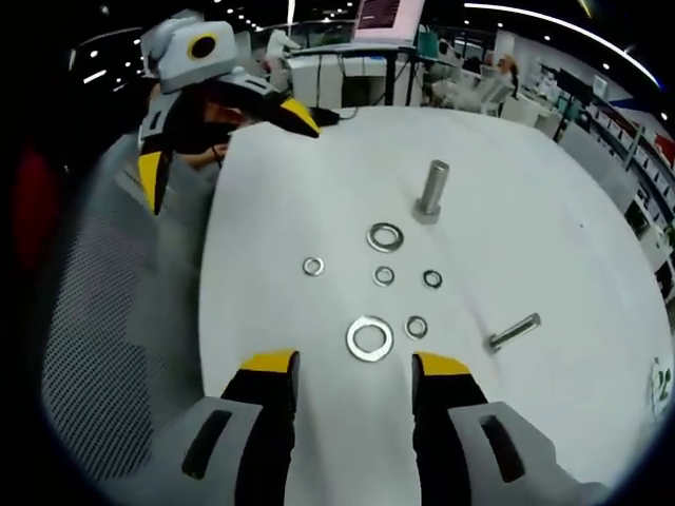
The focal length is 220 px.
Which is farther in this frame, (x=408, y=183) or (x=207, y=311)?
(x=408, y=183)

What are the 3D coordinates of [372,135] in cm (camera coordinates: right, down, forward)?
(4.8, -21.6, 35.3)

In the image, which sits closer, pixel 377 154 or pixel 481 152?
pixel 377 154

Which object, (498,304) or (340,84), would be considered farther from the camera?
(340,84)

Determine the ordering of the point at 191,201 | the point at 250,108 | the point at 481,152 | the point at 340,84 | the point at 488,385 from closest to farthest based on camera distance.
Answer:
1. the point at 488,385
2. the point at 250,108
3. the point at 191,201
4. the point at 481,152
5. the point at 340,84

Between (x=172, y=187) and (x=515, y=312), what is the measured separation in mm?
407

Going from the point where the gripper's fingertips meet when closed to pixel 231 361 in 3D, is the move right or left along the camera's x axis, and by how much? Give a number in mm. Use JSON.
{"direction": "left", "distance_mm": 94}

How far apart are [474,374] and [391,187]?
0.730 ft

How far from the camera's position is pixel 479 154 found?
33.4cm

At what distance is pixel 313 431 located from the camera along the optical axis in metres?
0.119

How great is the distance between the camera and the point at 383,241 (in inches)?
8.36

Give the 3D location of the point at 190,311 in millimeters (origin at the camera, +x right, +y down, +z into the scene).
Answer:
(-151, 53, 176)

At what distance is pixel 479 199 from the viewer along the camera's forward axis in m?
0.254

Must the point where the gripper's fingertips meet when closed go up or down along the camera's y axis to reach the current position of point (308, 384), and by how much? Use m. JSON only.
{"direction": "down", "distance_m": 0.028}

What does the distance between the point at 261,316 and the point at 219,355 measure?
50 millimetres

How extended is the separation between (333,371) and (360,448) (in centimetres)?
6.2

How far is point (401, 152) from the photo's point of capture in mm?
317

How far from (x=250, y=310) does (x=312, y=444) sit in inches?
4.65

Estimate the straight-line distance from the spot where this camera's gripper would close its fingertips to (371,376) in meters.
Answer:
0.032

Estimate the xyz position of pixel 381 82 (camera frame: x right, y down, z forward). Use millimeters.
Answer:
(335, -1638, 1610)

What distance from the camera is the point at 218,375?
13.9 cm

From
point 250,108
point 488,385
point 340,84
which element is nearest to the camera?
point 488,385

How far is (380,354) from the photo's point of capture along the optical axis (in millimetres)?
151

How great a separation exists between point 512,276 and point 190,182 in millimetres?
408

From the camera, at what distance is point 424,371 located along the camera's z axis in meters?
0.084

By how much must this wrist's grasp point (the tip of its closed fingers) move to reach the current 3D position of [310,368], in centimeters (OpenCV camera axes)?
(-2.9, 1.8, 2.1)

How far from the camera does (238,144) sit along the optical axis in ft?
1.182
